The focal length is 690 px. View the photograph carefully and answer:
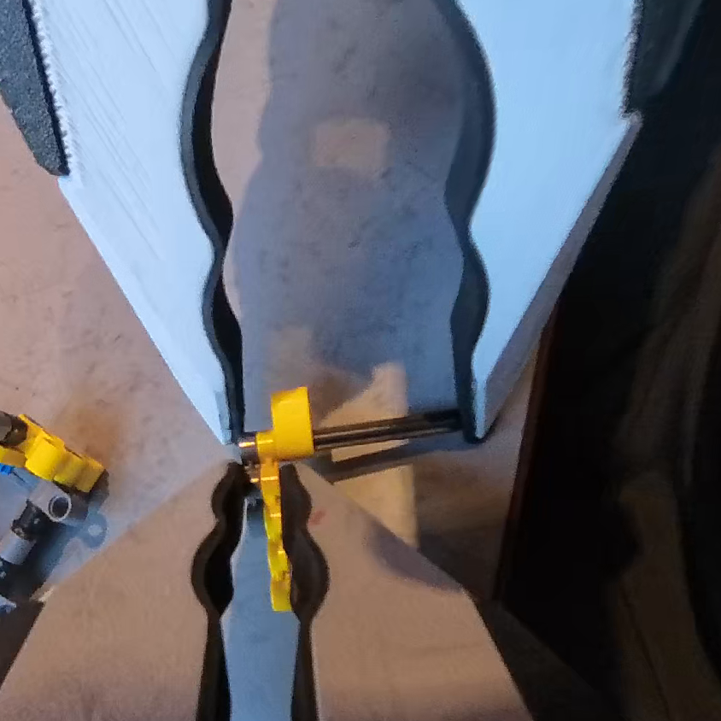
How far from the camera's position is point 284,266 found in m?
0.187

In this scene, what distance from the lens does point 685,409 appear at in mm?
256

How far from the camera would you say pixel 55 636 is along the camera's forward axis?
7.8 cm

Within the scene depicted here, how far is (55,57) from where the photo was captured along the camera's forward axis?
105mm

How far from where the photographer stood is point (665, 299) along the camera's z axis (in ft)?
0.907

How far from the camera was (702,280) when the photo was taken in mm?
266

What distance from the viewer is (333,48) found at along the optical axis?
20.9cm

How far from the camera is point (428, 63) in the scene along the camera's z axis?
0.652 ft
